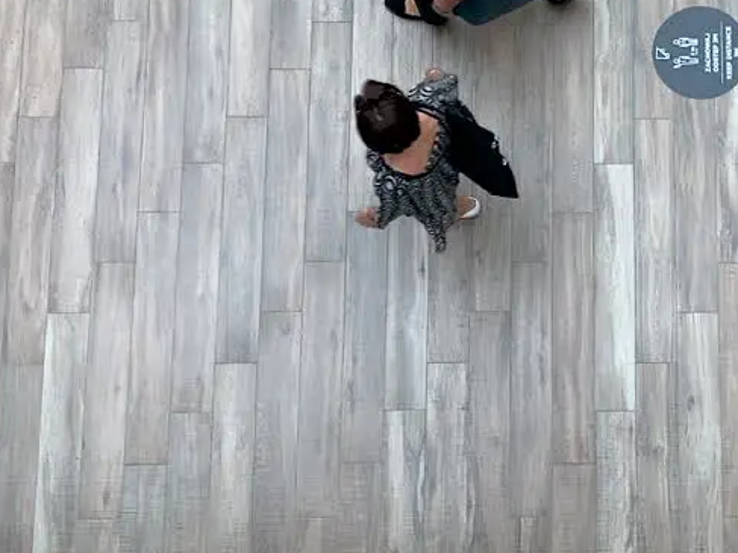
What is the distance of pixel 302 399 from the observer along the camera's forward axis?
4120 millimetres

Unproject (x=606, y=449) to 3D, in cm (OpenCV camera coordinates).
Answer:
(71, 52, 395)

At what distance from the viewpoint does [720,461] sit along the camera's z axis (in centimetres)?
390

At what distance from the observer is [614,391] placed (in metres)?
3.98

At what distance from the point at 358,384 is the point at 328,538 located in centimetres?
46

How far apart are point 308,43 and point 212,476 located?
4.49 feet

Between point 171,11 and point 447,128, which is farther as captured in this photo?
point 171,11

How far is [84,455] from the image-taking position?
4.20m

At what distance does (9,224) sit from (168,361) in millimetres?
667

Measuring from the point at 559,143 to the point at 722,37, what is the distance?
63 cm

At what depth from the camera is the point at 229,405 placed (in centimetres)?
415

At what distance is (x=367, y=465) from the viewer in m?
4.06

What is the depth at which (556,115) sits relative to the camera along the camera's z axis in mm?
4144

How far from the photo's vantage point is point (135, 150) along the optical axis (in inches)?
170

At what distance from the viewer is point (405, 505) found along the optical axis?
4.02m

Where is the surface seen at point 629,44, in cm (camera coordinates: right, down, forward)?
(82, -74, 414)

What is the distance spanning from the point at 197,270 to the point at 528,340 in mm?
1037

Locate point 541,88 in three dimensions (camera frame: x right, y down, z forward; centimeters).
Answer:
(54, -60, 417)

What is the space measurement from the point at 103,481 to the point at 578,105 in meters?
1.82
